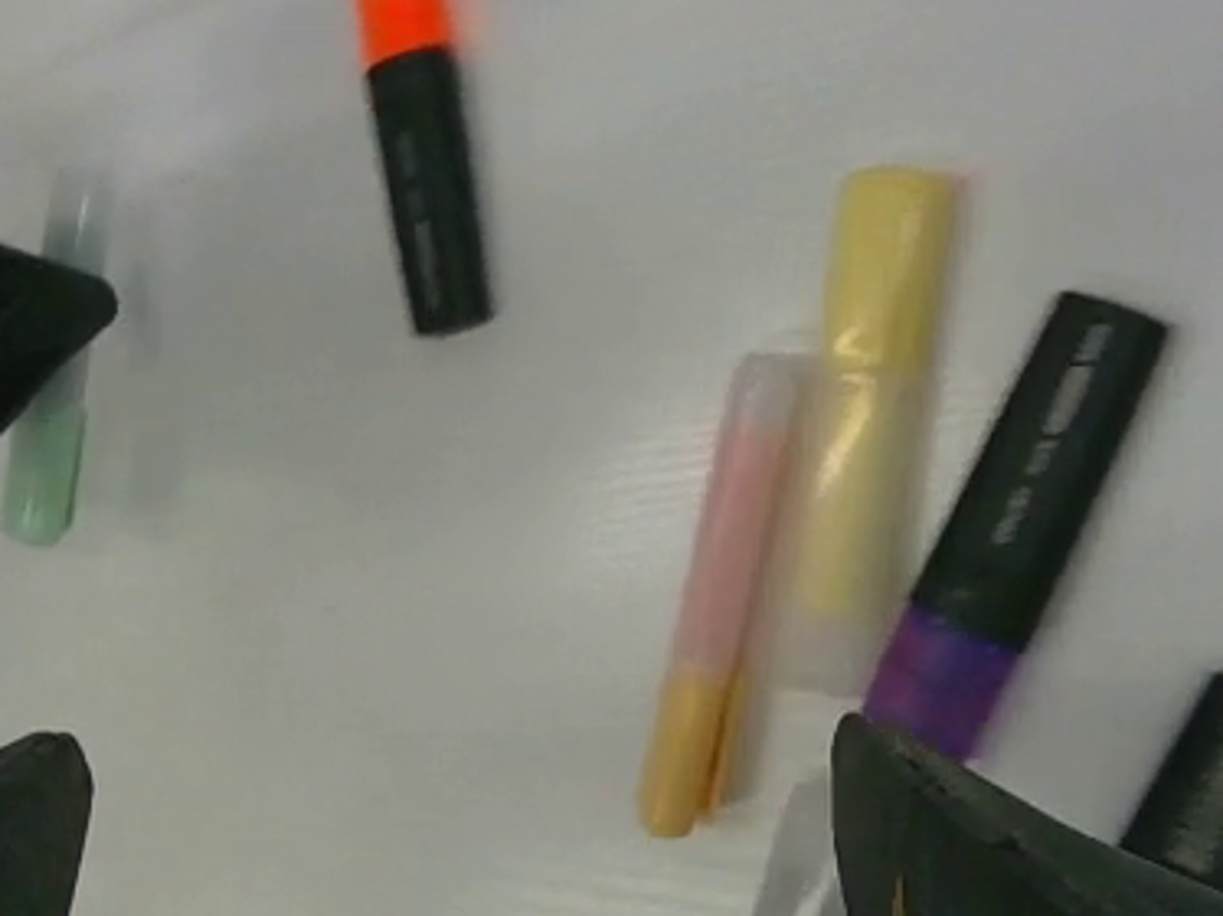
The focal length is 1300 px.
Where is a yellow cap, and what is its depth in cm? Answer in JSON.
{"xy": [897, 217], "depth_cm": 27.3}
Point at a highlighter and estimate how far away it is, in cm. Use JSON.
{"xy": [685, 780], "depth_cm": 30.9}
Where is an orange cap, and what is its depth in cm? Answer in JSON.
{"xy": [403, 1], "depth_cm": 34.0}
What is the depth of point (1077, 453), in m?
0.26
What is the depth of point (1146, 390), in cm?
26.2
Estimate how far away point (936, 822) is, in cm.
11.3
